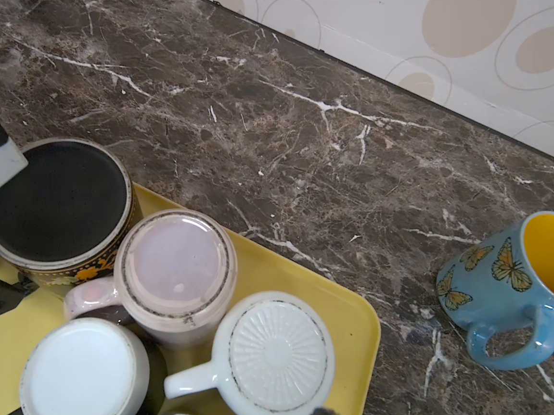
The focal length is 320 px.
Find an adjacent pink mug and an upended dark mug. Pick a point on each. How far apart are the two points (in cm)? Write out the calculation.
Adjacent pink mug: at (174, 262), depth ≈ 22.0 cm
Upended dark mug: at (57, 202), depth ≈ 23.2 cm
Offset in the image plane ≈ 9.6 cm
Depth offset = 23.2 - 22.0 = 1.2 cm
Straight-line distance = sqrt(offset in the image plane^2 + depth offset^2) = sqrt(9.6^2 + 1.2^2) = 9.7 cm
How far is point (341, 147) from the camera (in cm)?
43.8
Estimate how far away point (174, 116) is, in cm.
41.9
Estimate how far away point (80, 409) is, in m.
0.193
